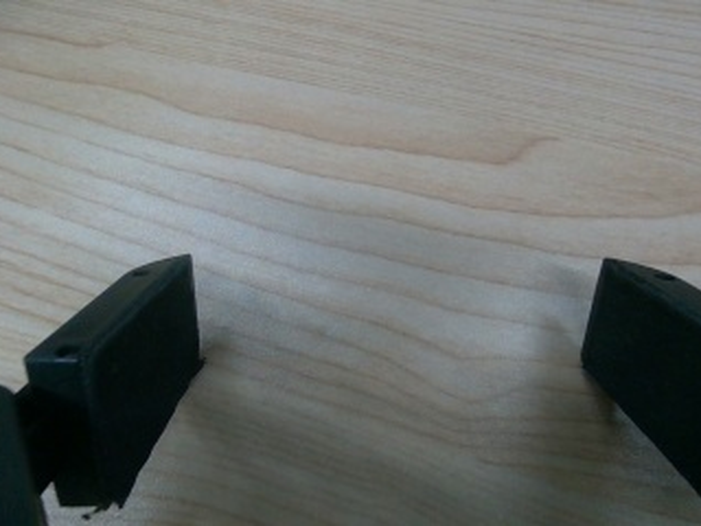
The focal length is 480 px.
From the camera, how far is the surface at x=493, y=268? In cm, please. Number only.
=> 11.1
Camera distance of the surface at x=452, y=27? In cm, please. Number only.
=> 14.9
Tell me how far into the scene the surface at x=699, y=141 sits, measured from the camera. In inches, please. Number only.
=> 5.1
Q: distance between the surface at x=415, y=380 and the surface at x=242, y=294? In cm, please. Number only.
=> 4.2
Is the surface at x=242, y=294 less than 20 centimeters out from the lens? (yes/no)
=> Yes
